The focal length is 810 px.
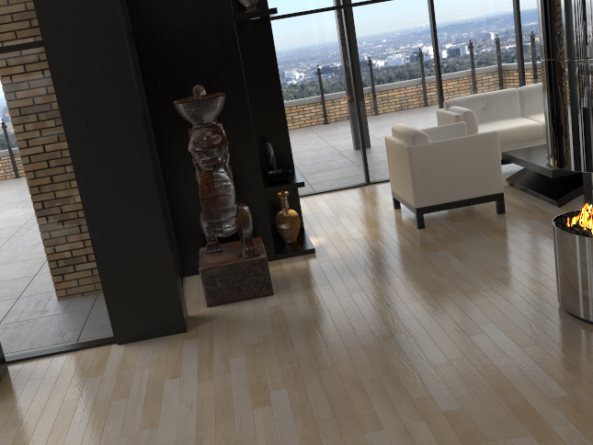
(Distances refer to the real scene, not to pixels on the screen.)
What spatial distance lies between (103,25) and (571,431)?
3.59 metres

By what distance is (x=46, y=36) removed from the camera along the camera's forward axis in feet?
16.7

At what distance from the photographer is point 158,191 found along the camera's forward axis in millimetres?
5435

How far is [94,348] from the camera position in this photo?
555cm

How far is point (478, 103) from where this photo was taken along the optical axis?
9.28 metres

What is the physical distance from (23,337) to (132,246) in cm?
103

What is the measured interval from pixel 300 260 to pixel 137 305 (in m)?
1.81

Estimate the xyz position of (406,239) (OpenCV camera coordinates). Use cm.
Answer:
(95, 15, 702)

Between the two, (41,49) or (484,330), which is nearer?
(484,330)

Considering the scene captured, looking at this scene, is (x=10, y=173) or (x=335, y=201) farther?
(x=335, y=201)

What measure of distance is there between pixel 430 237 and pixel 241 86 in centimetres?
203

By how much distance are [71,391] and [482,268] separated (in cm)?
299

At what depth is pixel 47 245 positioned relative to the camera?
5454mm

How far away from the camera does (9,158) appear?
209 inches

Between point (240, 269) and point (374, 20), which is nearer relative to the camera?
point (240, 269)

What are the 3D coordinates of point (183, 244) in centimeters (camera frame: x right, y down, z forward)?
(-96, 19, 692)

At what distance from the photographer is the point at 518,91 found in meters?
9.33

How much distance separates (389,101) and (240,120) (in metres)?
3.21

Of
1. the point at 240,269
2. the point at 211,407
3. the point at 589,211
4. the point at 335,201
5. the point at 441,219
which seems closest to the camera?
the point at 211,407

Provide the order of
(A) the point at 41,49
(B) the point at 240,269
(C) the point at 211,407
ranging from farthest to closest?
1. (B) the point at 240,269
2. (A) the point at 41,49
3. (C) the point at 211,407

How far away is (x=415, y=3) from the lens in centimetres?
932

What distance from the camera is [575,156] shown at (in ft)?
14.4

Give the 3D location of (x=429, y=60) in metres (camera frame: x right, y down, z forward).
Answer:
(1.53, -1.86, 9.47)
